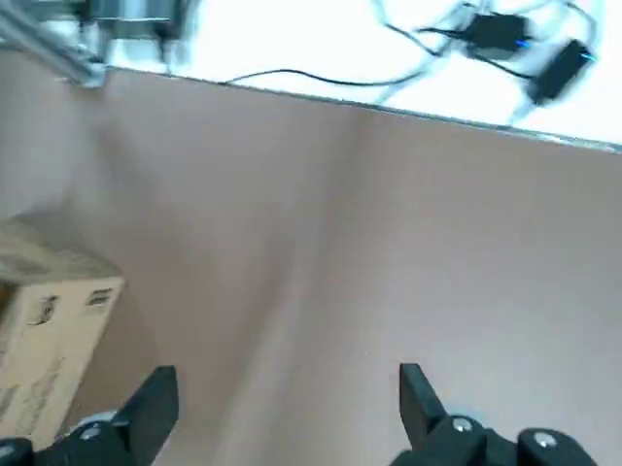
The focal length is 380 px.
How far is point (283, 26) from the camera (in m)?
0.61
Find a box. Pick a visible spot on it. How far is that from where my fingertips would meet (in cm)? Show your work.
Where the fingertips would meet: at (291, 366), depth ≈ 15.6 cm
Box: at (59, 291), depth ≈ 47.7 cm
Forward = object depth - fingertip depth = 47.7 - 15.6 = 32.1 cm
Right of the fingertips ≈ -31.4 cm
Down from the fingertips ≈ 1.8 cm
Total distance = sqrt(forward^2 + right^2 + down^2) = sqrt(32.1^2 + (-31.4)^2 + 1.8^2) = 44.9 cm
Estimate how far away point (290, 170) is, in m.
0.59
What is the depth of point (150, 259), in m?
0.60
